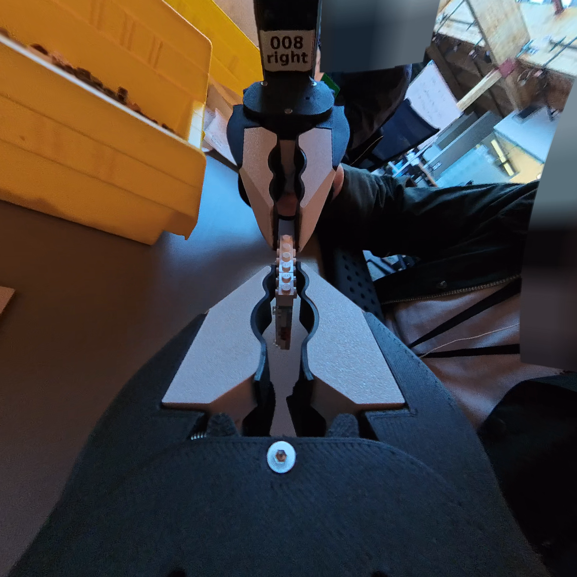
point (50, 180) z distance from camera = 5.6 inches
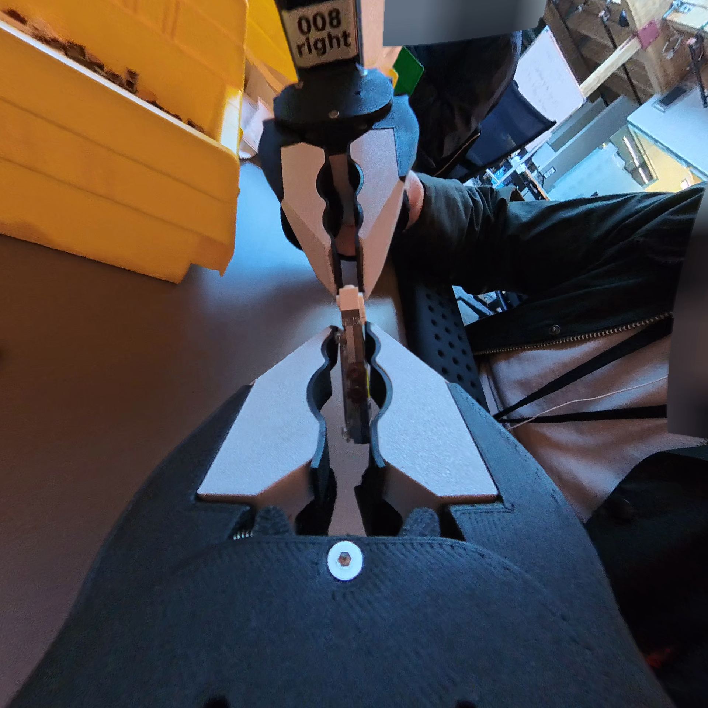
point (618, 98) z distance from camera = 194.3 inches
